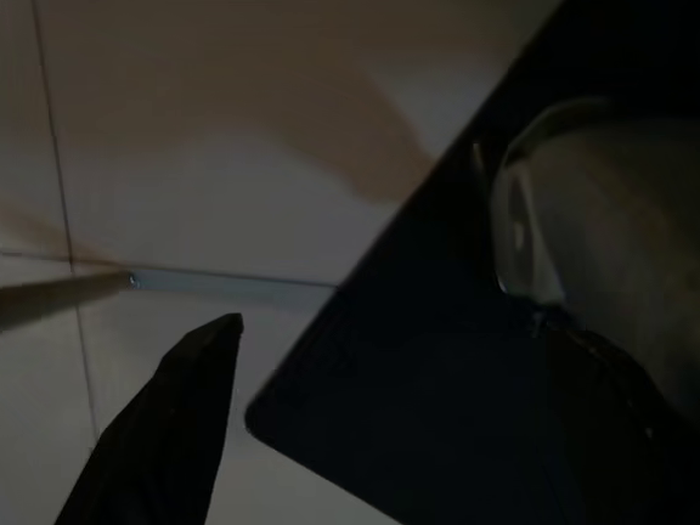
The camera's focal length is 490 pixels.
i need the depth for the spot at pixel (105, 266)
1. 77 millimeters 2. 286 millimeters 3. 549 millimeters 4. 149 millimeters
3
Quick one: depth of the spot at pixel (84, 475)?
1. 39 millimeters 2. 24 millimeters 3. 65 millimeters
3
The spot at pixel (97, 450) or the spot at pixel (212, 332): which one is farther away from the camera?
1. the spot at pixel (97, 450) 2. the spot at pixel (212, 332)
2
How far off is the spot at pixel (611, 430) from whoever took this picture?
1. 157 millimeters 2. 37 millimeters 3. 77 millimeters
3
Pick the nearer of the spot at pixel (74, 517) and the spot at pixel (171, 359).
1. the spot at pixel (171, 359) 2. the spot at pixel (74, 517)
2
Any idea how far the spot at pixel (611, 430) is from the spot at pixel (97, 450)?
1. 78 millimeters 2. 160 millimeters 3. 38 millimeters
1
